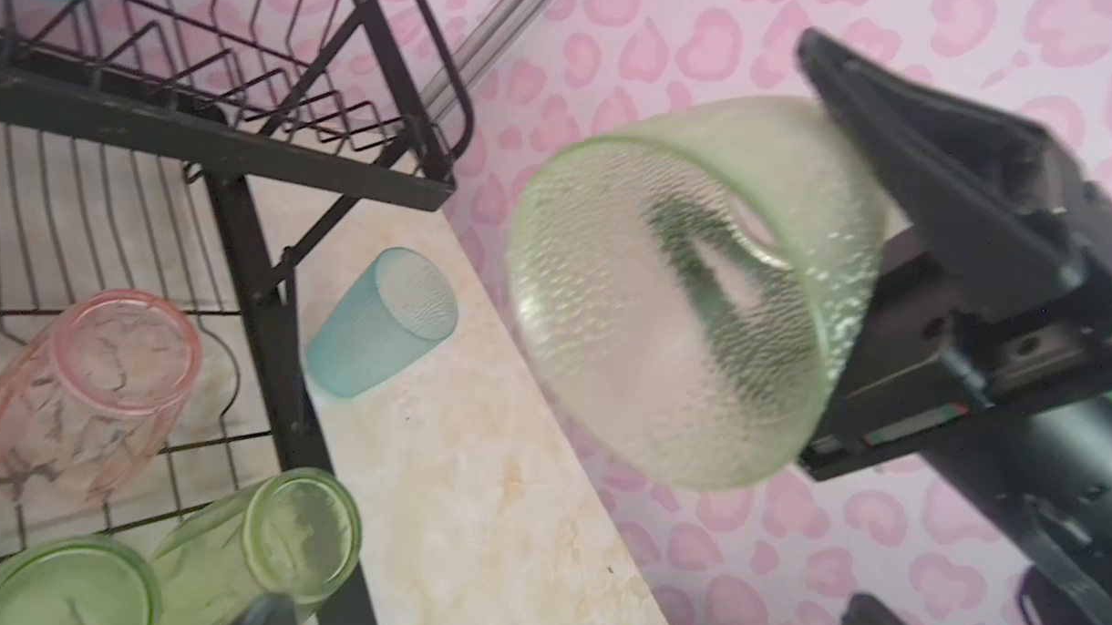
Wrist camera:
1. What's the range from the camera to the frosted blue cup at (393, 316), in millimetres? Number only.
438
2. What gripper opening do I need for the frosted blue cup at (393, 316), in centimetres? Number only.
7.0
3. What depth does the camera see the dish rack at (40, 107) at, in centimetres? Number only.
18.5
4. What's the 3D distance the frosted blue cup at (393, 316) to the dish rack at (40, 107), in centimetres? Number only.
26.6
